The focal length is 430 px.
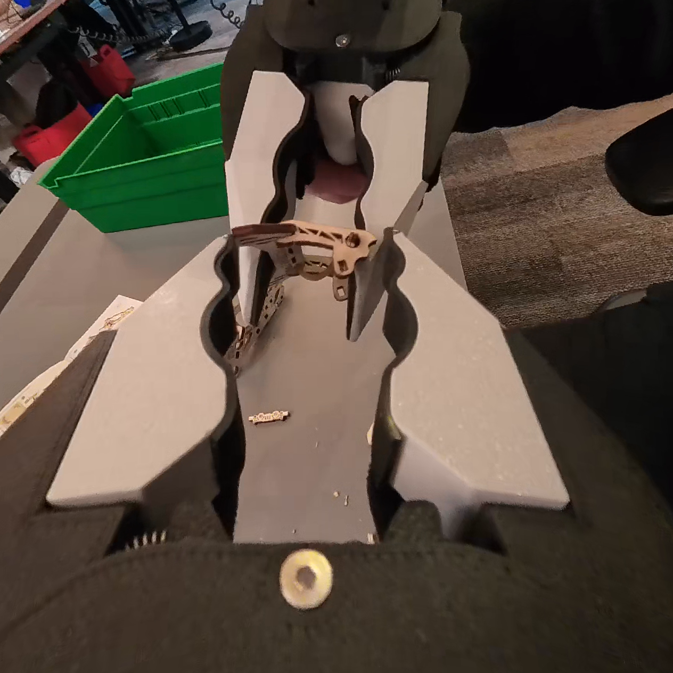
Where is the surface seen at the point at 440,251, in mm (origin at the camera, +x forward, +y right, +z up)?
(375, 88, 81)

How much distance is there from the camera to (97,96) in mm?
2912

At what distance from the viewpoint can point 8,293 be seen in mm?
557

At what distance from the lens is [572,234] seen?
117.5 cm

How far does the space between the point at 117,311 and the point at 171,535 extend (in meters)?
0.458

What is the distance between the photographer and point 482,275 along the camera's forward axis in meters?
1.193

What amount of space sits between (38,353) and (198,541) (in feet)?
1.690

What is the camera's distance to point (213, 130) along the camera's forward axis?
599 millimetres

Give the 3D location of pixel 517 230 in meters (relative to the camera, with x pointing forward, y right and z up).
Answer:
(1.235, 0.512, 0.324)

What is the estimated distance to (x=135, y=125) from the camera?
609 millimetres

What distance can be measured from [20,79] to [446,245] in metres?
3.444

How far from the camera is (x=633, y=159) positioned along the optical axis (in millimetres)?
264

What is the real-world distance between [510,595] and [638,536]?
0.075 feet

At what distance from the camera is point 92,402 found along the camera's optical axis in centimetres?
7.5

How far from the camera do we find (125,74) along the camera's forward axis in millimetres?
3038

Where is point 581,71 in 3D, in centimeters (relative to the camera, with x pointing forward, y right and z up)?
(24.0, 14.2, 15.8)
